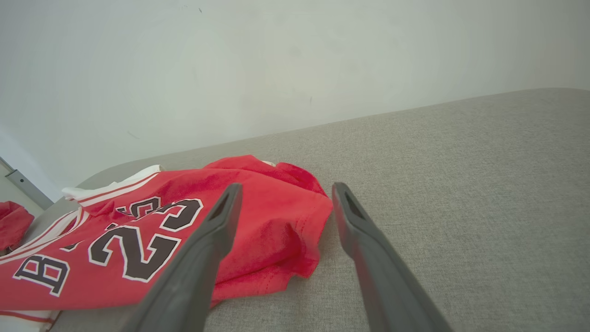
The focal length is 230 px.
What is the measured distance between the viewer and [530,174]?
7.59 inches

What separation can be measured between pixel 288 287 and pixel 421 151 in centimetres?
20.0

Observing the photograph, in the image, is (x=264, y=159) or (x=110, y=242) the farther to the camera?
(x=264, y=159)

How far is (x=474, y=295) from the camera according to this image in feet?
0.45

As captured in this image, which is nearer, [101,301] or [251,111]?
[101,301]

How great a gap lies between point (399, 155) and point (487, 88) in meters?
0.36

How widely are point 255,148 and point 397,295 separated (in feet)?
1.10

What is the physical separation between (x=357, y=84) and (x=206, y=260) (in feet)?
1.62

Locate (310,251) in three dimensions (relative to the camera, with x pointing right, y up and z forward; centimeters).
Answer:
(1.1, -6.4, 16.8)

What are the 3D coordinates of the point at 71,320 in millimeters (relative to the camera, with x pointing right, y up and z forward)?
(-214, -150, 201)

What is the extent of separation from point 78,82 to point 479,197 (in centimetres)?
89.9

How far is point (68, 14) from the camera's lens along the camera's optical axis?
1.644ft

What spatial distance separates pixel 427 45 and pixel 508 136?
0.27 meters

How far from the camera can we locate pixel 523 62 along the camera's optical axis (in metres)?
0.41

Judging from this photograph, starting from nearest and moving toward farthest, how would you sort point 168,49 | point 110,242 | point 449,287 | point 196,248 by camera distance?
point 196,248, point 449,287, point 110,242, point 168,49

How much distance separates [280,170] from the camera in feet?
0.78

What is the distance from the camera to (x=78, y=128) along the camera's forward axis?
2.273 ft

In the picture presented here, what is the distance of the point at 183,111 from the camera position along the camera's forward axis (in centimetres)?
59.4

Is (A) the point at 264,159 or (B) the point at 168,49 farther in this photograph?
(B) the point at 168,49

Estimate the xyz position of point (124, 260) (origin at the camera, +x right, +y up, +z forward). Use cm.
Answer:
(-14.8, -8.3, 19.1)

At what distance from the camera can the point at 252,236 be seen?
0.16 meters

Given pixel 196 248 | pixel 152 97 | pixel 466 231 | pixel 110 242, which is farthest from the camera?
pixel 152 97

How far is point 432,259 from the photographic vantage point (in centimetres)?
15.9
